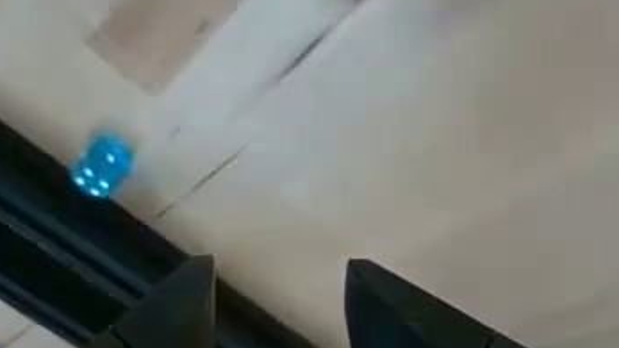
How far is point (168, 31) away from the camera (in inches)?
6.00

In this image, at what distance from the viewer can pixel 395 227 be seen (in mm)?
177

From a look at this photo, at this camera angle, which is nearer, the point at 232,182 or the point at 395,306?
the point at 395,306

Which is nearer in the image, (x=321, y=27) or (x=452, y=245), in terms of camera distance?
(x=321, y=27)

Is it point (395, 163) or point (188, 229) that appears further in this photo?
point (188, 229)

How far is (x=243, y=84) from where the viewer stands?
0.518ft

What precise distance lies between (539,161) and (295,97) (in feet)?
0.21

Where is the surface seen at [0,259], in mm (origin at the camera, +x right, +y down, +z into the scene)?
(-123, 34, 214)

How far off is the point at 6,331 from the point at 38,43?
16.9cm

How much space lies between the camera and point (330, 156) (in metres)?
0.17

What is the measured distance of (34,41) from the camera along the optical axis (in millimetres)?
164

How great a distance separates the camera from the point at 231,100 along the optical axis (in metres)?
0.16

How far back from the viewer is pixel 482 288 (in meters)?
0.18

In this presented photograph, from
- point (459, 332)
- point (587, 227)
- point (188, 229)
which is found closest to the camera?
point (459, 332)

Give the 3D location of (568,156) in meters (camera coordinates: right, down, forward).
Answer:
(0.062, -0.004, 0.151)

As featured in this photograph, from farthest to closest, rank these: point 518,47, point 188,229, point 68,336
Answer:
point 68,336
point 188,229
point 518,47

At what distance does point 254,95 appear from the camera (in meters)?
0.16

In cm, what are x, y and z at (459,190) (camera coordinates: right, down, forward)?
(4.0, 0.5, 16.4)

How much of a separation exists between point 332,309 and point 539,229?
0.08 meters

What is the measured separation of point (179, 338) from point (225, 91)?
0.10m

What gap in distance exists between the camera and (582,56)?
0.14 metres

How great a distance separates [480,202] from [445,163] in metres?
0.02

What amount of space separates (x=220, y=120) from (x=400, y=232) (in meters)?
0.06
